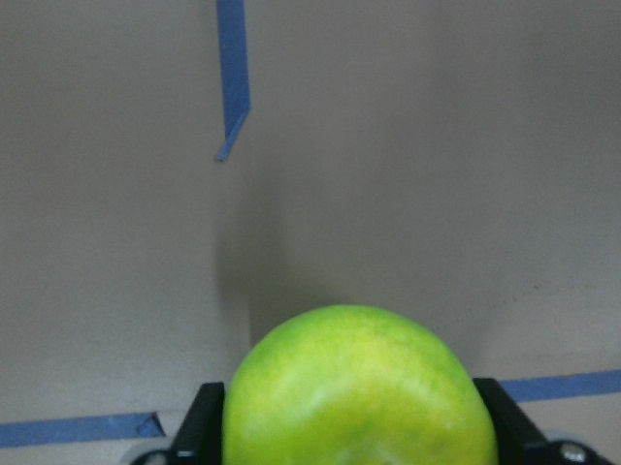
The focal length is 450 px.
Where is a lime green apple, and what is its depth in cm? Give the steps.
Location: (352, 385)
Endpoints: (229, 385), (473, 385)
Size in the image = 473 - 229 = 244 px
Physical size ≈ 7.2 cm
Distance = focal length × physical size / size in the image = 450 × 7.2 / 244 = 13.3 cm
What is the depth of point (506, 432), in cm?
11.3
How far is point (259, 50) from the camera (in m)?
0.167
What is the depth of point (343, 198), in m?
0.174
